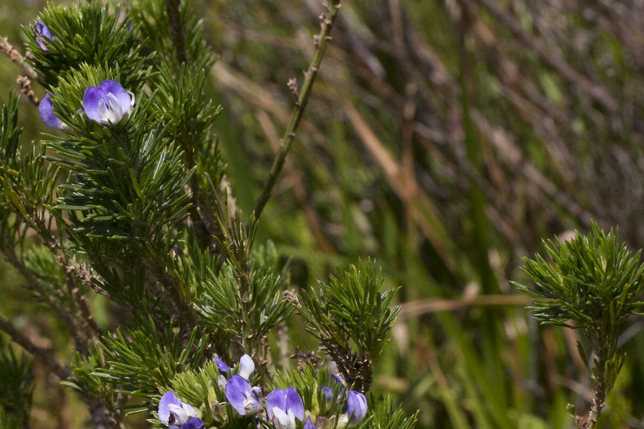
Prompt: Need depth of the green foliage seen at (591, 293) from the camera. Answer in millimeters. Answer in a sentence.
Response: From the viewpoint of this photo, the green foliage seen at (591, 293) is 288 millimeters away.

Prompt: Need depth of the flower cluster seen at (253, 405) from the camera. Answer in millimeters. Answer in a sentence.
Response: From the viewpoint of this photo, the flower cluster seen at (253, 405) is 274 millimeters away.

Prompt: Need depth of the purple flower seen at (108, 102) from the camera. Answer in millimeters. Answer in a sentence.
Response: From the viewpoint of this photo, the purple flower seen at (108, 102) is 276 millimeters away.

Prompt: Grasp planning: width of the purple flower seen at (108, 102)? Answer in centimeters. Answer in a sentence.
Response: The breadth of the purple flower seen at (108, 102) is about 1.2 centimeters.

